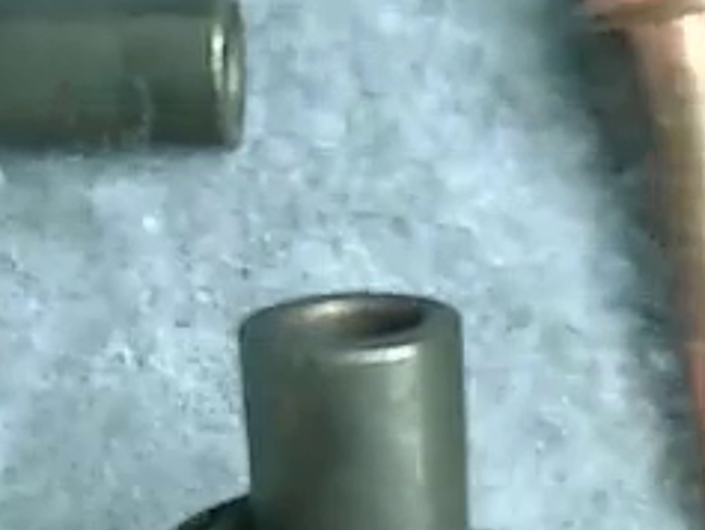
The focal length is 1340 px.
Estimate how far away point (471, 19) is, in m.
0.147
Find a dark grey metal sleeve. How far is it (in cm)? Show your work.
Location: (352, 376)
Opposite edges: (255, 525), (466, 516)
Apparent size = √((466 - 255)² + (525 - 516)²) = 211 px
Physical size ≈ 1.8 cm
Distance from the camera = focal length · physical size / apparent size = 1340 · 1.8 / 211 = 11.4 cm
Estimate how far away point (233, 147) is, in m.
0.141
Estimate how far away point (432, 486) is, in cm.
11.0
